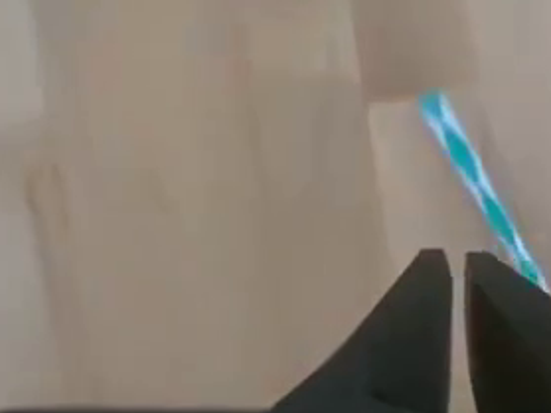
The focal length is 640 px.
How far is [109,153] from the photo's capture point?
0.30m

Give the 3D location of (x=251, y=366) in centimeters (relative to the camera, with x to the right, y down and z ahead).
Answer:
(-0.9, 6.8, 28.3)

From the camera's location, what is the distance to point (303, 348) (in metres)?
0.28

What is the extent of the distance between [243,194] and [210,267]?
0.04 meters

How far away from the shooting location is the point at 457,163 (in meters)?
0.25

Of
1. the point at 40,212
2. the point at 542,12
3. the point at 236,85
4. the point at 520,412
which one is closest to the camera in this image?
the point at 520,412

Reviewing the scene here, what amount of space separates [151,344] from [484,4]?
20.3cm

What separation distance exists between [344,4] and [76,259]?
0.16m

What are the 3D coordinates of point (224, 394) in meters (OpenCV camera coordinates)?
(-0.021, 0.081, 0.287)

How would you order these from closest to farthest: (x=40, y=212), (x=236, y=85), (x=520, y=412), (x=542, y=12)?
(x=520, y=412) < (x=542, y=12) < (x=236, y=85) < (x=40, y=212)

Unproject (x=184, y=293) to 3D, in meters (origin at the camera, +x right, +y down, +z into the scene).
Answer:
(-0.038, 0.037, 0.290)

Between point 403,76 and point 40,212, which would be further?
point 40,212

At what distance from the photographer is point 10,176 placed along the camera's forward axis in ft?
1.02

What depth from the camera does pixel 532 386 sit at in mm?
68

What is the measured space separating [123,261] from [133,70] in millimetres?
84

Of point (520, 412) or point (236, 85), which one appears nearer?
point (520, 412)

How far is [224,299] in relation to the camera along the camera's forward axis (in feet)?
0.93

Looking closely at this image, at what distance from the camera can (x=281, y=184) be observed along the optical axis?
10.83 inches

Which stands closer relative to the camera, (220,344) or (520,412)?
(520,412)

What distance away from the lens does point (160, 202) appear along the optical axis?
0.29 meters

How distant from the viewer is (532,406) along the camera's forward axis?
0.223 ft

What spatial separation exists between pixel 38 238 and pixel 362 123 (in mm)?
154

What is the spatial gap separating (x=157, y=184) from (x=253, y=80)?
62 mm
